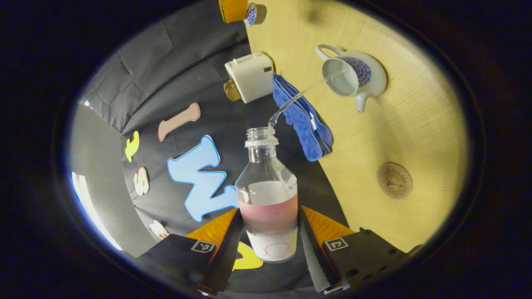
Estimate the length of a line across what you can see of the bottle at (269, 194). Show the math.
Actual size ≈ 5.4 cm
Opposite edges: (237, 197), (297, 193)
Size in the image = √((297 − 237)² + (197 − 193)²) = 60 px
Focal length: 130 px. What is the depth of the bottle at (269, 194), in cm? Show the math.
Distance = focal length × actual size / size in the image = 130 × 5.4 / 60 = 11.7 cm
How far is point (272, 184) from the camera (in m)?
0.11
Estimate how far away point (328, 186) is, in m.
0.50
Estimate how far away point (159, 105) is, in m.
0.63
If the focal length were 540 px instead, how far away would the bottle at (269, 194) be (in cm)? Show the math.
Distance = focal length × actual size / size in the image = 540 × 5.4 / 60 = 48.6 cm
